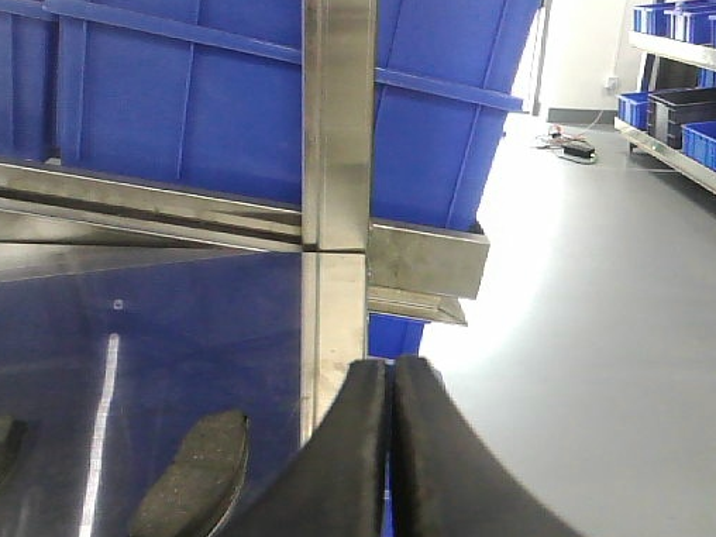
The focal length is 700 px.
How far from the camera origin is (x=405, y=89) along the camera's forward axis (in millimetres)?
704

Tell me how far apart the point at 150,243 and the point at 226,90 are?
17.0 cm

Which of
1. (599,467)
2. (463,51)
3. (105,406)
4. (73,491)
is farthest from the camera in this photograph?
(599,467)

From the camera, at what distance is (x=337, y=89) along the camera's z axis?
0.609 metres

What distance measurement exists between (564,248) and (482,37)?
2699 millimetres

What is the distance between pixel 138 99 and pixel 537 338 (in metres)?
2.017

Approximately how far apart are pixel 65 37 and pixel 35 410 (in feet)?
1.353

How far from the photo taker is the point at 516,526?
70 millimetres

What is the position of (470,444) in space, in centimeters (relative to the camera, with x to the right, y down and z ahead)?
(1.4, 2.3, 9.0)

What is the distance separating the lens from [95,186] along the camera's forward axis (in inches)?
27.28

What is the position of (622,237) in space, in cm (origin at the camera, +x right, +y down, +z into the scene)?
(130.7, -15.3, 339.2)

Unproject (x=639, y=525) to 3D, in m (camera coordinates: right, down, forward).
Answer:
(0.675, 0.615, 1.682)

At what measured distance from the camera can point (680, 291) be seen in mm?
2852

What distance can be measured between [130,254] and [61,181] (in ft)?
0.389

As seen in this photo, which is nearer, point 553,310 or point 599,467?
point 599,467

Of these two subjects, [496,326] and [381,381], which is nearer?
[381,381]

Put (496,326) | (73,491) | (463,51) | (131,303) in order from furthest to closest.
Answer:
1. (496,326)
2. (463,51)
3. (131,303)
4. (73,491)

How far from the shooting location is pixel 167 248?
66.6 cm

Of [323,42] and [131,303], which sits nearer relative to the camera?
[131,303]

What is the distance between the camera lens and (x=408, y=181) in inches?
29.53

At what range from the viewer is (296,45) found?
67.8 cm

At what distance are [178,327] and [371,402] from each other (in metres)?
0.435

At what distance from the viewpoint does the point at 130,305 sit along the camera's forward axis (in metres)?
0.547
